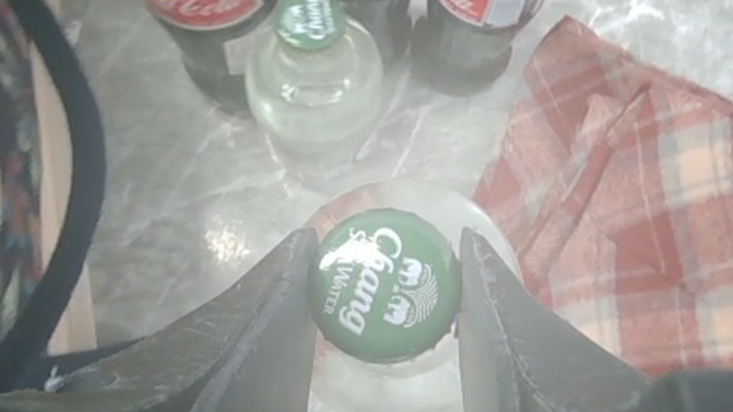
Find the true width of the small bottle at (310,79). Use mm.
67
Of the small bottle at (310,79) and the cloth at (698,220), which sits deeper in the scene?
cloth
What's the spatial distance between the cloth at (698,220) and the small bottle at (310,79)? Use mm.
241
